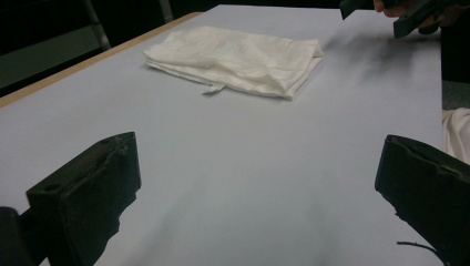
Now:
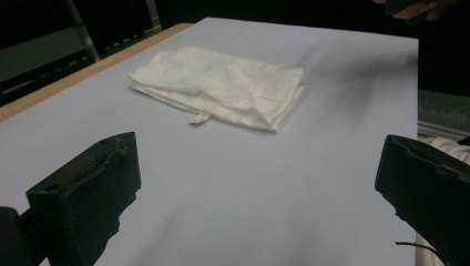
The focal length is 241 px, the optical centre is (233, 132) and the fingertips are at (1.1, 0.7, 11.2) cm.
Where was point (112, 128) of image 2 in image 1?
[123, 104]
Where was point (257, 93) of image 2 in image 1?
[272, 64]
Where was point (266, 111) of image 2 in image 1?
[280, 78]
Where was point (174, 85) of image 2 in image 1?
[188, 60]
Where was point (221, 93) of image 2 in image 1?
[235, 65]
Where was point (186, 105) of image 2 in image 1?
[200, 78]
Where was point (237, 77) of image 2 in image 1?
[251, 50]
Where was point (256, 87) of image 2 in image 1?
[270, 58]
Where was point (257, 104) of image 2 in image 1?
[272, 73]
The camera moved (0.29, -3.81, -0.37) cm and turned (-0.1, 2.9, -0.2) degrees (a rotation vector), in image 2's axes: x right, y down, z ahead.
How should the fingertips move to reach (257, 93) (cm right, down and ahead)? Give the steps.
Match in image 1: (272, 64)
Lens distortion: small
Corrected for the turn = (272, 64) rotated by (0.1, -2.9, 0.2) degrees = (260, 64)
Disparity in y = 64 - 93 = -29 px
Pixels from centre = 64 - 132 = -68 px
Depth = (focal length * move down - pixels from centre * move ahead) / disparity = (241 * (-3.81) - (-68) * (-0.37)) / (-29) = (-918.21 - 25.16) / (-29) = -943.37 / (-29) = 32.5 cm
Right of the camera = (x - centre x) * depth / focal length = (257 - 233) * 32.5 / 241 = 3.2 cm
Down from the camera = (y - centre y) * depth / focal length = (93 - 132) * 32.5 / 241 = -5.3 cm
From the fingertips = (right, down, depth) - fingertips = (3.2, -5.3, 32.5) - (1.1, 0.7, 11.2) = (2.1, -6.0, 21.3) cm
Between the fingers? no
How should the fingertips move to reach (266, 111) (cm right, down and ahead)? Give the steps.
Match in image 1: (280, 78)
Lens distortion: small
Corrected for the turn = (280, 78) rotated by (0.1, -2.9, 0.2) degrees = (268, 78)
Disparity in y = 78 - 111 = -33 px
Pixels from centre = 78 - 132 = -54 px
Depth = (focal length * move down - pixels from centre * move ahead) / disparity = (241 * (-3.81) - (-54) * (-0.37)) / (-33) = (-918.21 - 19.98) / (-33) = -938.19 / (-33) = 28.4 cm
Right of the camera = (x - centre x) * depth / focal length = (266 - 233) * 28.4 / 241 = 3.9 cm
Down from the camera = (y - centre y) * depth / focal length = (111 - 132) * 28.4 / 241 = -2.5 cm
From the fingertips = (right, down, depth) - fingertips = (3.9, -2.5, 28.4) - (1.1, 0.7, 11.2) = (2.8, -3.2, 17.2) cm
Between the fingers? no
